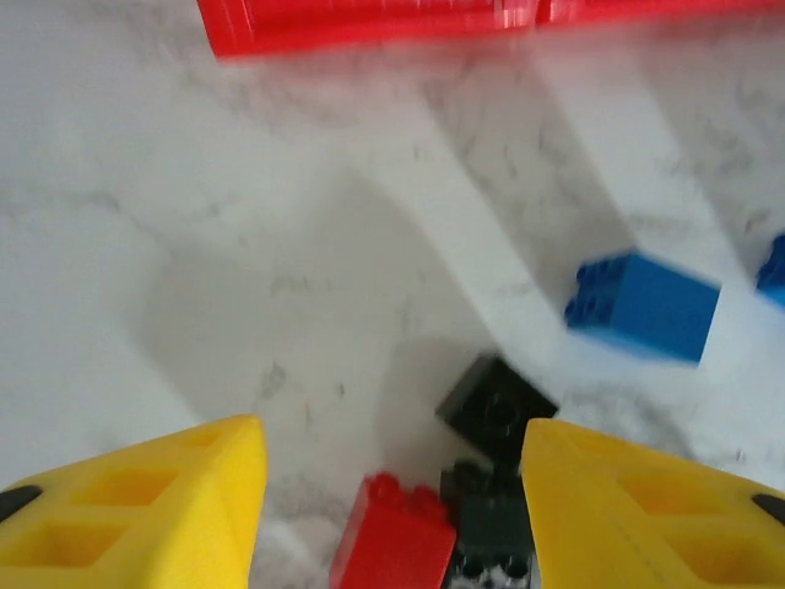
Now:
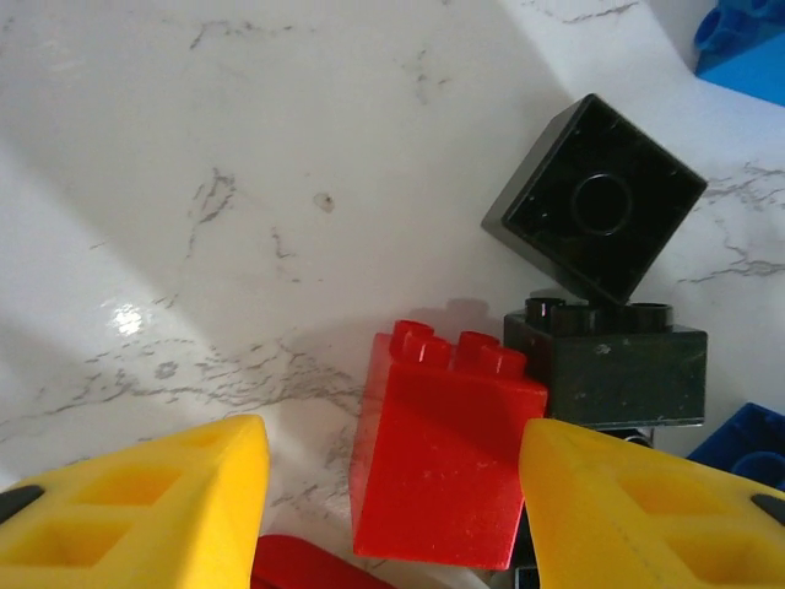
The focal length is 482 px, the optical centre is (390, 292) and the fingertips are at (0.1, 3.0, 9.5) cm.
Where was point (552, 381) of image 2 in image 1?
[460, 524]
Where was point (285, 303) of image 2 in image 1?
[307, 451]
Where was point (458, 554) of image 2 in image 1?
out of view
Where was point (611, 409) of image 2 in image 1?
[492, 542]
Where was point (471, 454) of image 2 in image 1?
[411, 565]
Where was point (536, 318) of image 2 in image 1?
[458, 478]
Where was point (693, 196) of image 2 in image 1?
[554, 413]
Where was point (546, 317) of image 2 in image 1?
[462, 479]
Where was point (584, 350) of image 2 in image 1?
[480, 505]
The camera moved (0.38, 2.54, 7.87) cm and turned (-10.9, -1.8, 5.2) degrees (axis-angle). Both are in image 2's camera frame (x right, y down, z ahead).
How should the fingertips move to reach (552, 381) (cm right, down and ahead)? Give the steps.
In image 1: (460, 524)
Lens distortion: small
Without the rotation = (460, 524) rotated by (10.9, 1.8, -5.2) degrees = (486, 413)
Disparity in x = 486 - 552 = -66 px
Pixels from centre = 486 - 390 = 96 px
Depth = (focal length * move right - pixels from centre * move ahead) / disparity = (482 * 0.38 - 96 * 7.87) / (-66) = (183.16 - 755.52) / (-66) = -572.36 / (-66) = 8.7 cm
Right of the camera = (x - centre x) * depth / focal length = (552 - 390) * 8.7 / 482 = 2.9 cm
Down from the camera = (y - centre y) * depth / focal length = (381 - 292) * 8.7 / 482 = 1.6 cm
From the fingertips = (right, down, depth) - fingertips = (2.9, 1.6, 8.7) - (0.1, 3.0, 9.5) = (2.8, -1.4, -0.8) cm
Between the fingers? maybe
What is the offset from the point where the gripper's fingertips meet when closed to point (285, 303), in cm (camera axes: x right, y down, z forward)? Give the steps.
In image 1: (307, 451)
Lens distortion: small
Without the rotation = (307, 451) rotated by (10.9, 1.8, -5.2) degrees = (336, 360)
Disparity in y = 360 - 303 = 57 px
Pixels from centre = 360 - 292 = 68 px
Depth = (focal length * move down - pixels from centre * move ahead) / disparity = (482 * 2.54 - 68 * 7.87) / 57 = (1224.28 - 535.16) / 57 = 689.12 / 57 = 12.1 cm
Right of the camera = (x - centre x) * depth / focal length = (285 - 390) * 12.1 / 482 = -2.6 cm
Down from the camera = (y - centre y) * depth / focal length = (303 - 292) * 12.1 / 482 = 0.3 cm
From the fingertips = (right, down, depth) - fingertips = (-2.6, 0.3, 12.1) - (0.1, 3.0, 9.5) = (-2.7, -2.7, 2.6) cm
Between the fingers? no
